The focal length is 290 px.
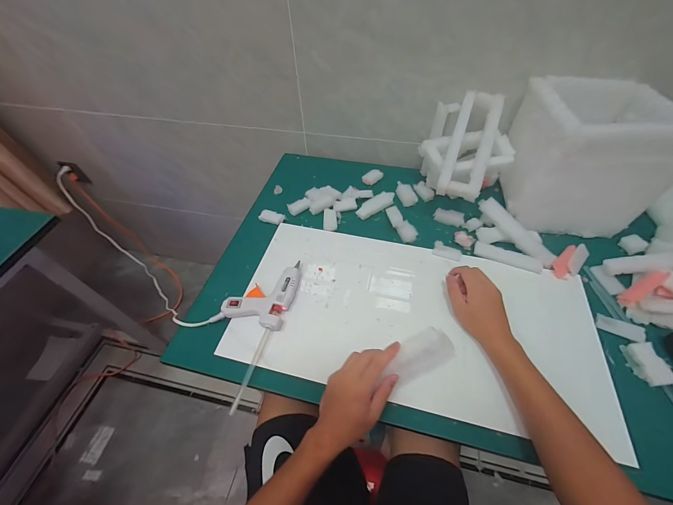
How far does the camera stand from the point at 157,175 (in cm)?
126.5

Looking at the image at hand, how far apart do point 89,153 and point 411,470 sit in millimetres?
1486

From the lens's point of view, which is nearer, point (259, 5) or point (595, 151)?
point (595, 151)

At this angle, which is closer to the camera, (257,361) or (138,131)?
(257,361)

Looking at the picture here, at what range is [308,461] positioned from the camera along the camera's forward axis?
0.368 meters

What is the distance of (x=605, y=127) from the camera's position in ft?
1.443

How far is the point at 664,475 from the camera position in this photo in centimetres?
35.3

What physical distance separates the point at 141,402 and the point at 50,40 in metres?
1.306

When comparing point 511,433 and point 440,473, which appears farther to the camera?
point 440,473

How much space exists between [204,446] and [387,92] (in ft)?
4.119

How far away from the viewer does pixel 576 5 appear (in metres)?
0.510

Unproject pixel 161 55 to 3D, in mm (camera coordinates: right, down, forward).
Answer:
(-433, -487, 710)

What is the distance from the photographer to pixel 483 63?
59.2 centimetres

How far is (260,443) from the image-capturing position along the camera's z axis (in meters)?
0.571

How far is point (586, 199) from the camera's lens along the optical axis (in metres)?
0.541

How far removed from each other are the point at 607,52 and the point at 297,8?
60.8 centimetres

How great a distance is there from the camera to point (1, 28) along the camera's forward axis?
29.61 inches

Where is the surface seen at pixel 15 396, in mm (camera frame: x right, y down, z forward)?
(-1342, 601, 1203)

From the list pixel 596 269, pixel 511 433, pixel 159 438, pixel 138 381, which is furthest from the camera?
pixel 138 381

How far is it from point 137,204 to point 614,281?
1.663 metres

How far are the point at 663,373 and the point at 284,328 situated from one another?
575 mm

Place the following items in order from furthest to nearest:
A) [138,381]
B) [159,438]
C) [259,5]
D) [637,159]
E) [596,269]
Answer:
[138,381], [159,438], [259,5], [596,269], [637,159]

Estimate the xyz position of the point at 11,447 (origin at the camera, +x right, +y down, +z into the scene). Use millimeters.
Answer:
(-1097, 657, 971)
